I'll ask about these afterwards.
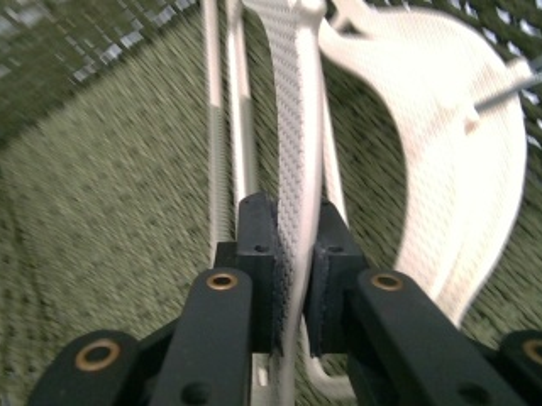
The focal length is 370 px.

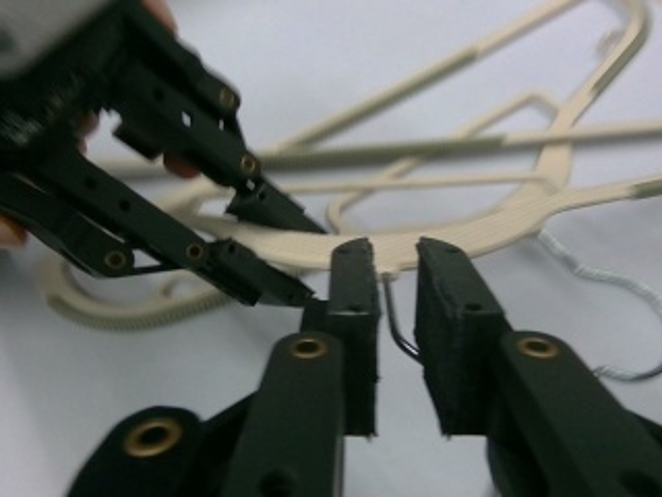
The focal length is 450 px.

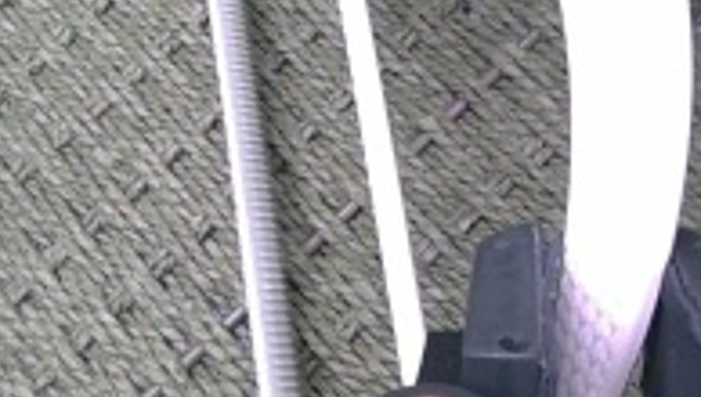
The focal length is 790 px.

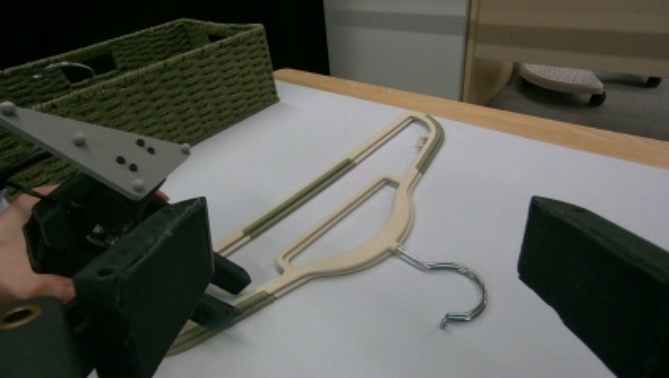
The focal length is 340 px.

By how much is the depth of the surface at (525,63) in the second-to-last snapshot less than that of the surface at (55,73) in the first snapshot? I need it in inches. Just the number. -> 2.3
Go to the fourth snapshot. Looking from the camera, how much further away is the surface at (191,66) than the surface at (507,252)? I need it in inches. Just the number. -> 7.0
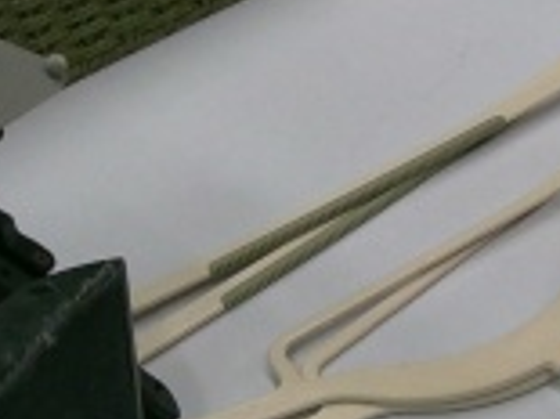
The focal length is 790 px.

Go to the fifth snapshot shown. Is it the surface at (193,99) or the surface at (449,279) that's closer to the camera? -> surface at (449,279)
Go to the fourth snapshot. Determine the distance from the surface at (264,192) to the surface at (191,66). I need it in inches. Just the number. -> 8.4
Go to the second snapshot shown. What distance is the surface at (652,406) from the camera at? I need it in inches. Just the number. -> 6.4
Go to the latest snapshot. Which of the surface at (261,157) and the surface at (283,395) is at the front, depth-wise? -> surface at (283,395)
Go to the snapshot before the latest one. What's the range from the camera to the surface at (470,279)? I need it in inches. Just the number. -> 10.3
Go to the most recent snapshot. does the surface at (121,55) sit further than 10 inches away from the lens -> yes
